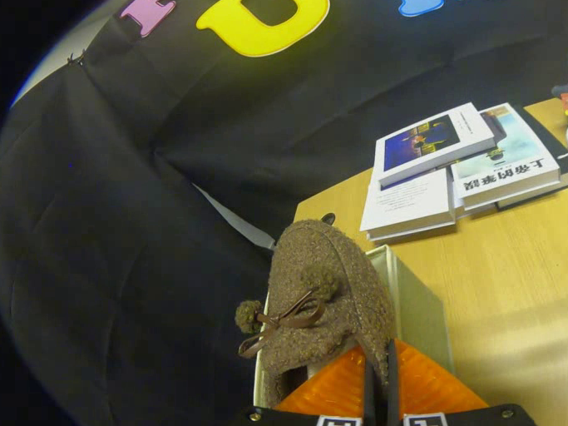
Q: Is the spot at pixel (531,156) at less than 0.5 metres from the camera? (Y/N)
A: Y.
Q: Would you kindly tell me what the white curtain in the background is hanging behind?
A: The large cloth in the background is actually black, not white.
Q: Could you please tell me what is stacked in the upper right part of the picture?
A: Some books
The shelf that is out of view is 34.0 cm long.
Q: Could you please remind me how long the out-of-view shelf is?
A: 34.0 cm
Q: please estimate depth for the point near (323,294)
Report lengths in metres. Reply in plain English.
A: The z-distance from the camera to the point near (323,294) is 0.146 metres.
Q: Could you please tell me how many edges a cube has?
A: Twelve edges
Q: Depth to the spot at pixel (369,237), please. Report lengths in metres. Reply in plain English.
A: The spot at pixel (369,237) lies at roughly 0.472 metres from the camera.
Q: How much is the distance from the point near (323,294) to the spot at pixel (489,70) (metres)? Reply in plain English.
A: The actual distance between the point near (323,294) and the spot at pixel (489,70) is close to 0.711 metres.
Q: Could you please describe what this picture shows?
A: A gripper with orange fingers is at a brown fabric item with pom-poms by a pale box, with books on a wooden surface and a black cloth behind.
